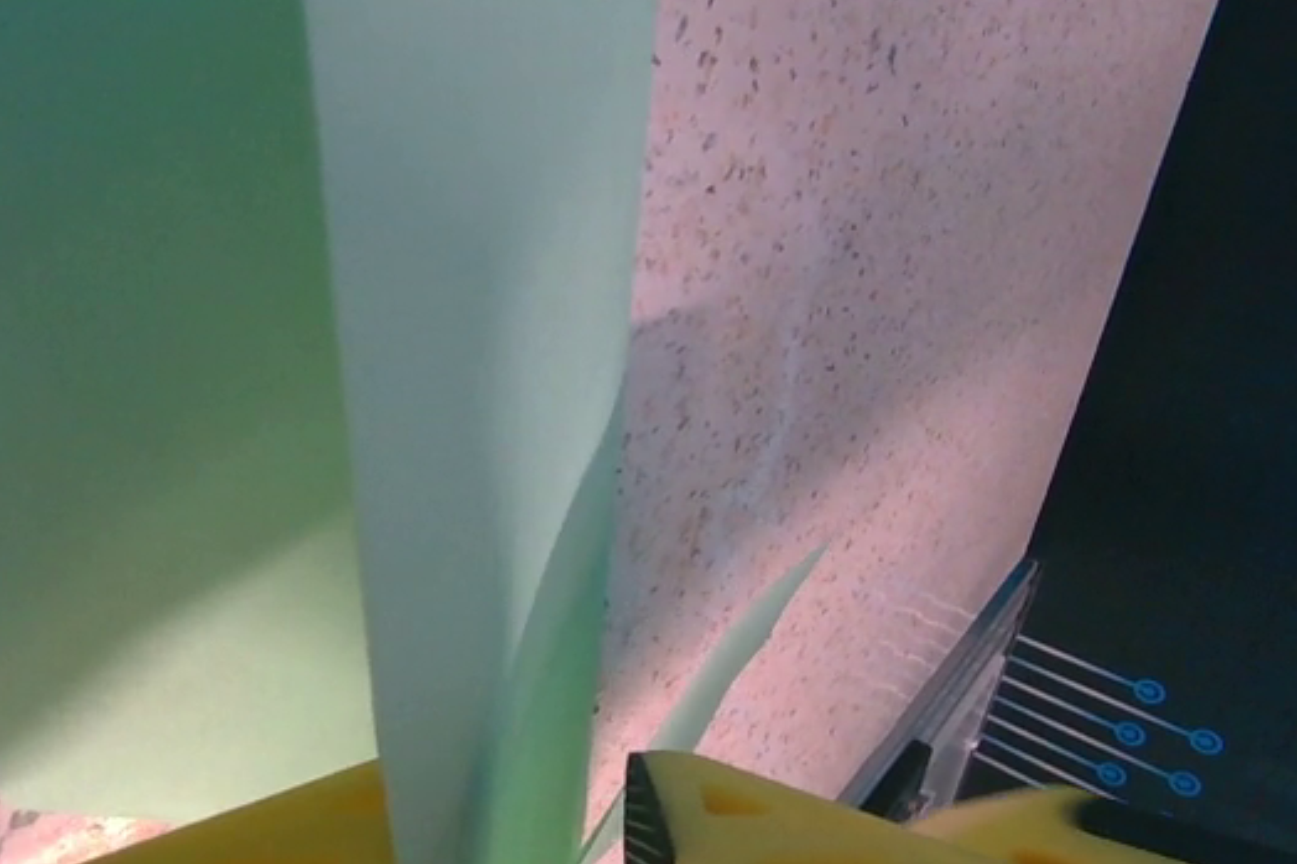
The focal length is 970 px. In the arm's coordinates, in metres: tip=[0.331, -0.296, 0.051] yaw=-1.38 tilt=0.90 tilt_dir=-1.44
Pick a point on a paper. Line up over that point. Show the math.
Paper: at (112, 295)
Spot straight below the gripper: (330, 655)
Offset right in the image: about -0.014 m
Offset up in the image: about 0.048 m
Image right, in the arm's axes = (cos(yaw), sin(yaw)) = (cos(-1.38), sin(-1.38)) = (0.190, -0.982)
Image up, in the arm's axes = (-sin(yaw), cos(yaw)) = (0.982, 0.190)
Move = offset right * image right + offset up * image up = -0.014 * (0.190, -0.982) + 0.048 * (0.982, 0.190) = (0.044, 0.023) m
Goal = tip + move = (0.331, -0.296) + (0.044, 0.023) = (0.375, -0.273) m
Distance to move = sqrt(0.044^2 + 0.023^2) = 0.050 m
Lined up to begin with (within 0.02 m)? 0.050 >= 0.02, so no
